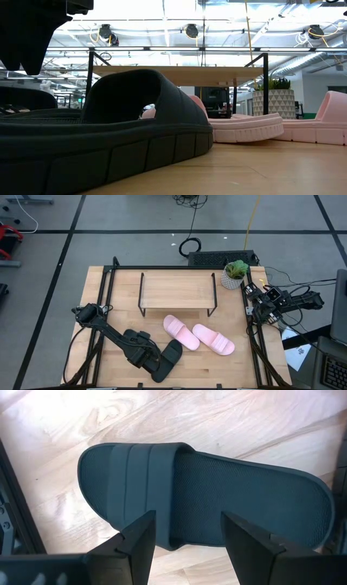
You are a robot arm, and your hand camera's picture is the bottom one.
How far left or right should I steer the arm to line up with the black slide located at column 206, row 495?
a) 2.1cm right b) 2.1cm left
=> a)
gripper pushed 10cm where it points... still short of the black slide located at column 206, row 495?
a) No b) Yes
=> a)
